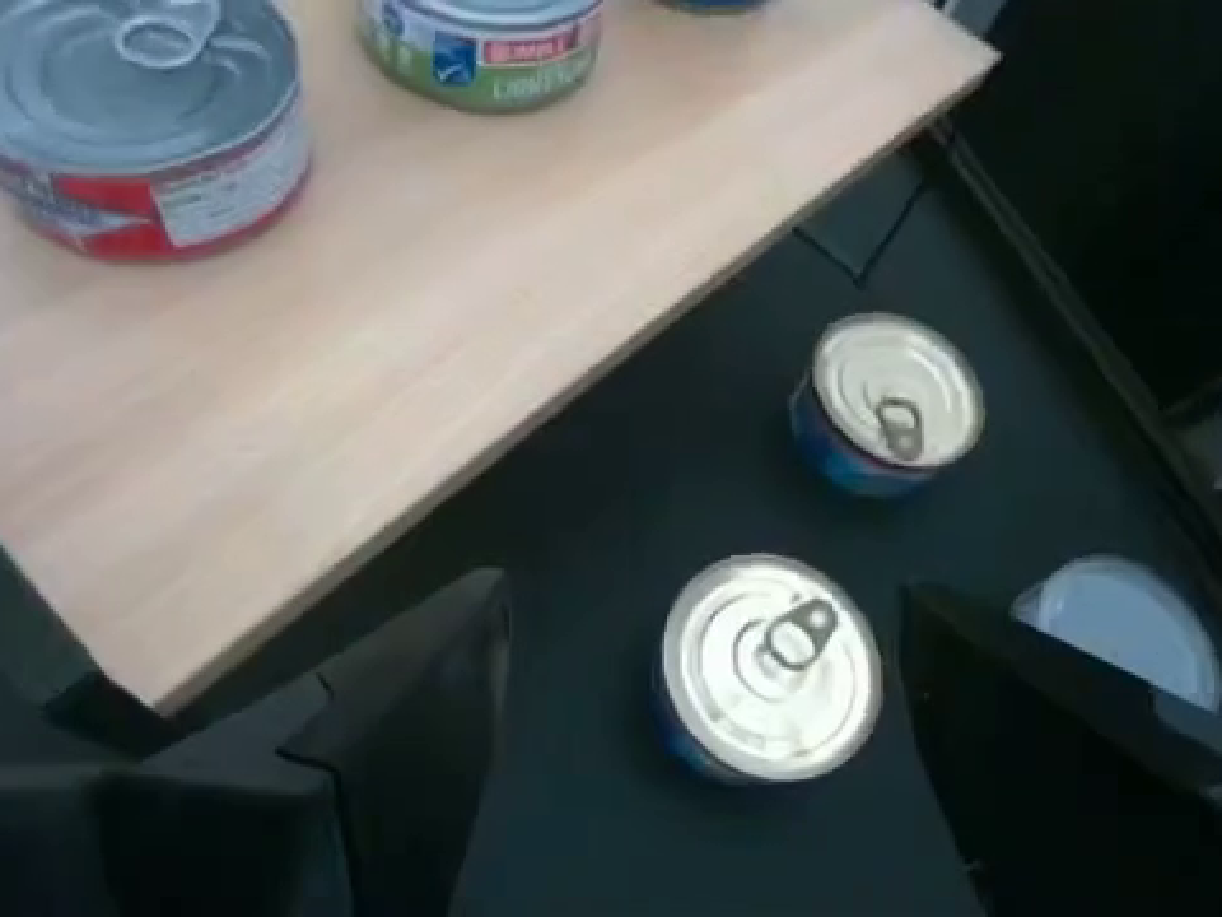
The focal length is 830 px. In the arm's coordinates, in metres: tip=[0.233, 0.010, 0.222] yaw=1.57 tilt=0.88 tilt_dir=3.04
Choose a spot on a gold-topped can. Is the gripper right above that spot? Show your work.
Gold-topped can: pixel (775, 666)
Where the gripper would land: (584, 818)
Error right in the picture ≈ 0.068 m
Error up in the picture ≈ 0.051 m
Picture right, in the arm's axes = (cos(yaw), sin(yaw)) = (cos(1.57), sin(1.57)) = (0.001, 1.000)
Picture up, in the arm's axes = (-sin(yaw), cos(yaw)) = (-1.000, 0.001)
Move = error right × picture right + error up × picture up = 0.068 × (0.001, 1.000) + 0.051 × (-1.000, 0.001) = (-0.051, 0.068) m
New position = tip + move = (0.233, 0.010) + (-0.051, 0.068) = (0.182, 0.078) m
Length of the move = √((-0.051)² + 0.068²) = 0.085 m
Lined up (within 0.02 m)? 0.085 ≥ 0.02, so no
